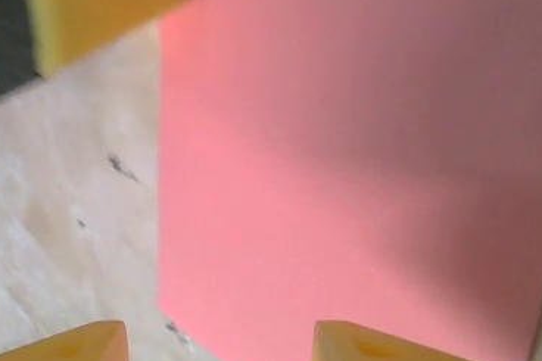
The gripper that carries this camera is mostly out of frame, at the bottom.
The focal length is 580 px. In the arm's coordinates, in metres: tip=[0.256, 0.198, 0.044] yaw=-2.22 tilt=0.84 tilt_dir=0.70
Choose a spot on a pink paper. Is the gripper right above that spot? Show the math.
Pink paper: pixel (383, 52)
Going straight down, the gripper lands at: (352, 269)
Gap right in the image ≈ 0.005 m
Gap up in the image ≈ 0.044 m
Image right, in the arm's axes = (cos(yaw), sin(yaw)) = (cos(-2.22), sin(-2.22)) = (-0.605, -0.797)
Image up, in the arm's axes = (-sin(yaw), cos(yaw)) = (0.797, -0.605)
Move = gap right × image right + gap up × image up = 0.005 × (-0.605, -0.797) + 0.044 × (0.797, -0.605) = (0.032, -0.031) m
New position = tip + move = (0.256, 0.198) + (0.032, -0.031) = (0.288, 0.167) m
Length of the move = √(0.032² + (-0.031)²) = 0.045 m
Lined up (within 0.02 m)? 0.045 ≥ 0.02, so no
